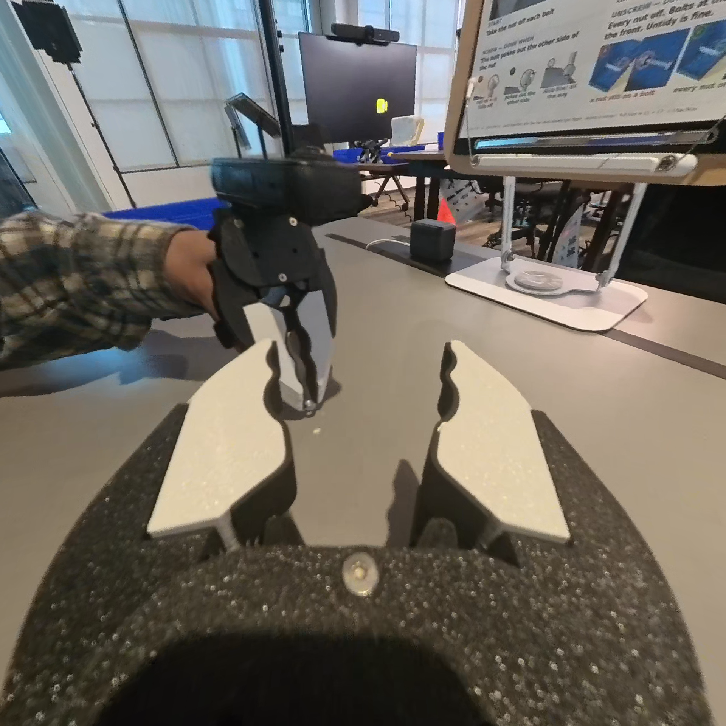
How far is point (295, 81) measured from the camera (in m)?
4.443

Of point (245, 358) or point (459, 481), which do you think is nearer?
point (459, 481)

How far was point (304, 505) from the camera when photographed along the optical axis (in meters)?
0.196

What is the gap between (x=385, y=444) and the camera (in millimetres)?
232

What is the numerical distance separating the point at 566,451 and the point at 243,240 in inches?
8.27

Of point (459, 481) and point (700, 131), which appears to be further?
point (700, 131)

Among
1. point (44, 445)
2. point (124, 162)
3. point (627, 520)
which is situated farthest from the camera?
point (124, 162)

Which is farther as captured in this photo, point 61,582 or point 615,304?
point 615,304

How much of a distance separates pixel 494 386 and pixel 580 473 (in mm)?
34

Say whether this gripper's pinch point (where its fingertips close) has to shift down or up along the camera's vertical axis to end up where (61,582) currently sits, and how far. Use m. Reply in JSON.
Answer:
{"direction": "down", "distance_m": 0.046}

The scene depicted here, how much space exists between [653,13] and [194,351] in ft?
1.729

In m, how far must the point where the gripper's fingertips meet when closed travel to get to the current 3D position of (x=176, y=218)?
0.676

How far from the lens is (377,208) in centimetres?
494.0

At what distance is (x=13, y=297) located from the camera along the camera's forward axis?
0.780ft

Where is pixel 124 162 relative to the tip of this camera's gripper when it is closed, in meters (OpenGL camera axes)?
(-3.016, 2.528, -3.716)

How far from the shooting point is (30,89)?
3.042 meters

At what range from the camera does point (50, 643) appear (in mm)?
44

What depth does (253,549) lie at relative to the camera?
0.169 ft

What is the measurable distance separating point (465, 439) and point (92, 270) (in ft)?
1.001

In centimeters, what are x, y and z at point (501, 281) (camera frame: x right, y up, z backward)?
(20.8, 12.2, -45.7)

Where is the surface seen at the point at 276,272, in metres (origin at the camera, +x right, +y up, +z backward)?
(-0.062, 0.065, -0.219)

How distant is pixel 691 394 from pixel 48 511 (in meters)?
0.493

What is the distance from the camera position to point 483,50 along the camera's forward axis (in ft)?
1.172

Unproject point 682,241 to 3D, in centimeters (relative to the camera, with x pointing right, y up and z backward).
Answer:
(89.9, 34.1, -85.7)

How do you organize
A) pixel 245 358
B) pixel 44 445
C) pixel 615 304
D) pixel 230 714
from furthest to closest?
pixel 615 304 → pixel 44 445 → pixel 245 358 → pixel 230 714

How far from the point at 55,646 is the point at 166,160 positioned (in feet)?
18.126

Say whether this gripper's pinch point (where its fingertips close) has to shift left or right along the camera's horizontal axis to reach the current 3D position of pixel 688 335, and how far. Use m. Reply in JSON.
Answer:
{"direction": "right", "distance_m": 0.347}
